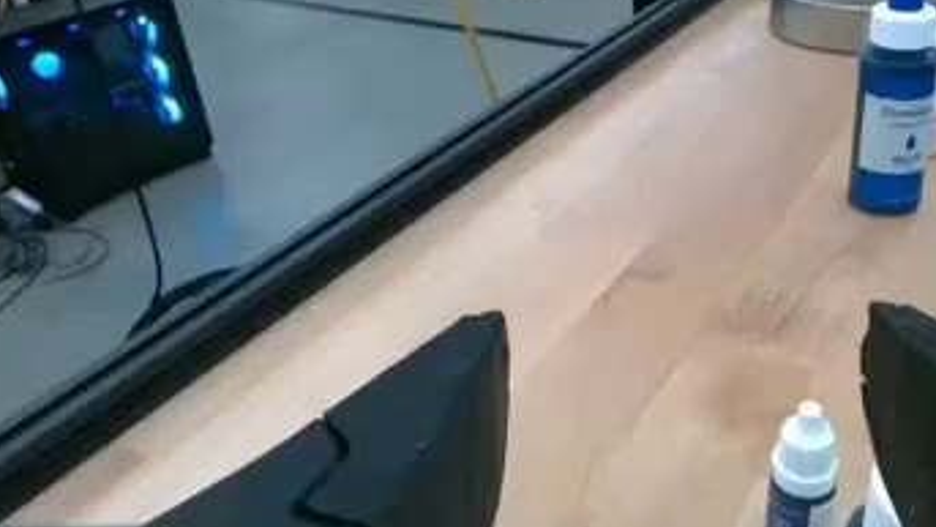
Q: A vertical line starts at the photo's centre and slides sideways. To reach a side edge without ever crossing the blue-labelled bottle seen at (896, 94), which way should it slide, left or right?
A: left
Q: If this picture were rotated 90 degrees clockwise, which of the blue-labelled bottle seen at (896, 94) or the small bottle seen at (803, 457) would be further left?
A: the small bottle
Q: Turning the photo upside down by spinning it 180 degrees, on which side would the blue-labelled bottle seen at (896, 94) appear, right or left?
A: left
